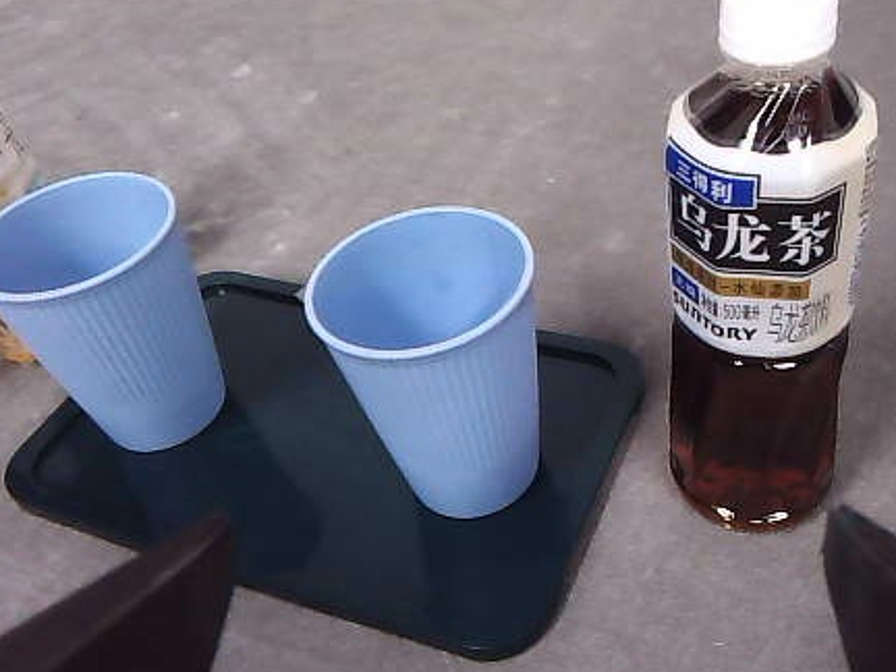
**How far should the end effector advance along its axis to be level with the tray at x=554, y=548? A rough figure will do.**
Roughly 0.20 m.

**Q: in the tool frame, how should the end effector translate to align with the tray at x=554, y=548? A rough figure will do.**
Right 0.01 m / down 0.15 m.

